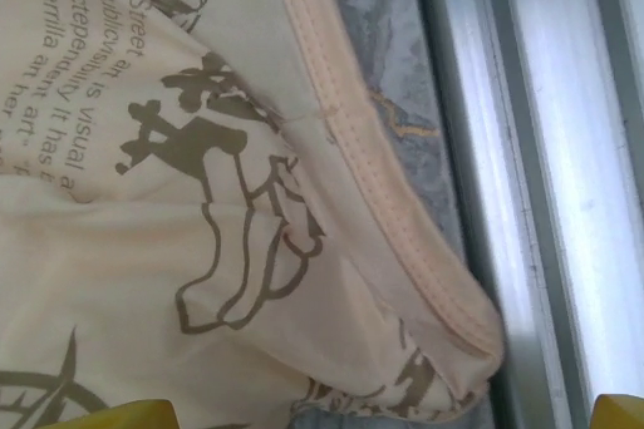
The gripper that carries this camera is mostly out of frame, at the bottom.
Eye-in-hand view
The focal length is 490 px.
[request] Quick one: is the metal rail at (569, 191) leftward of the tool tip? Yes or no?
[reply] no
[request] Robot, how far forward along the tool axis is the metal rail at (569, 191) from your fingertips?
[reply] 5.3 cm
[request] Gripper vs the metal rail at (569, 191) in the camera picture: move up or move down to point straight at it?
[reply] up
